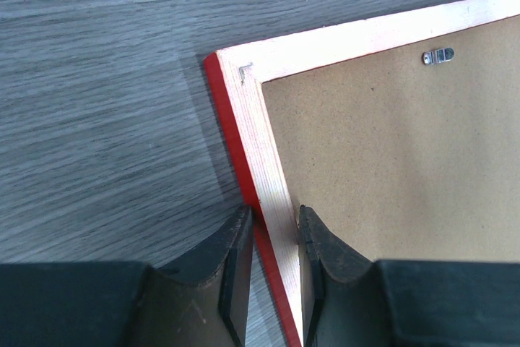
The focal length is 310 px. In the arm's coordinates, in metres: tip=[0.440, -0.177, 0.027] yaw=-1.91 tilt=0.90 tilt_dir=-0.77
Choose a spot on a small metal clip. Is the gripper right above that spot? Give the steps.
Small metal clip: pixel (435, 57)
Spot straight below the gripper: (273, 212)
Gap right in the image ≈ 0.105 m
Gap up in the image ≈ 0.085 m
Image right, in the arm's axes = (cos(yaw), sin(yaw)) = (cos(-1.91), sin(-1.91)) = (-0.333, -0.943)
Image up, in the arm's axes = (-sin(yaw), cos(yaw)) = (0.943, -0.333)
Move = gap right · image right + gap up · image up = 0.105 · (-0.333, -0.943) + 0.085 · (0.943, -0.333) = (0.045, -0.127) m
Goal = tip + move = (0.440, -0.177) + (0.045, -0.127) = (0.485, -0.304) m
Distance to move = √(0.045² + (-0.127)²) = 0.135 m
Lined up (within 0.02 m)? 0.135 ≥ 0.02, so no
